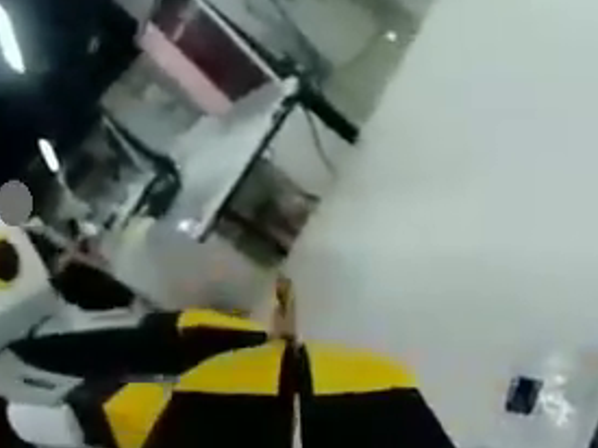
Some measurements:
If you stretched a string from the point at (525, 359) straight to the point at (242, 285), how long would it be? Roughly 1.75 meters.
Answer this for the image: the point at (505, 346) closer to the camera than the point at (425, 281)? True or false? true
From this vantage point, how far off is the point at (525, 359)? The point at (525, 359) sits about 0.25 meters away.
Let me know the depth of the point at (362, 33). Roughly 3.36 meters.
Please report the distance between the lens and the point at (242, 285). That's 1.95 meters.
